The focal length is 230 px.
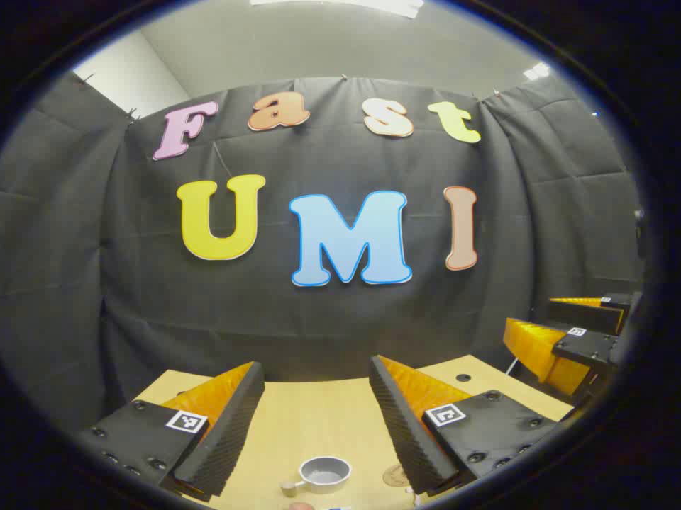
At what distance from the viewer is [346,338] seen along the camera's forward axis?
768mm

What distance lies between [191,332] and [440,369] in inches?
39.80

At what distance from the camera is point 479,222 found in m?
0.854

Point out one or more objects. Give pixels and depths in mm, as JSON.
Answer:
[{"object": "wooden desktop", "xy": [311, 418], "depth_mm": 503}]

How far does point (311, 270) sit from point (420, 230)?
0.440m

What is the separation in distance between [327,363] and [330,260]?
435 mm

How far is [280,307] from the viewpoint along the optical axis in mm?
737

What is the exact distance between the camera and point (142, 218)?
65.6cm

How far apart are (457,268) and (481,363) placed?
1.638 ft

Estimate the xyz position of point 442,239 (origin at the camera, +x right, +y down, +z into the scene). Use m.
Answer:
(0.405, -0.069, 0.835)

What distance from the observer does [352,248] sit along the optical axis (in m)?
0.771

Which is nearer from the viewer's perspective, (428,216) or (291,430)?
(291,430)

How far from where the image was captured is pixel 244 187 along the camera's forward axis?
72.7 centimetres

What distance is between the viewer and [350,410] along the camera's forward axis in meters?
0.548

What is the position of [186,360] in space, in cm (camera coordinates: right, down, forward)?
(-60.6, 49.1, 66.9)

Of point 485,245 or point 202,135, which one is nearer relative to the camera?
point 202,135

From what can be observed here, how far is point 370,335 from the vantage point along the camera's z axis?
0.781 meters
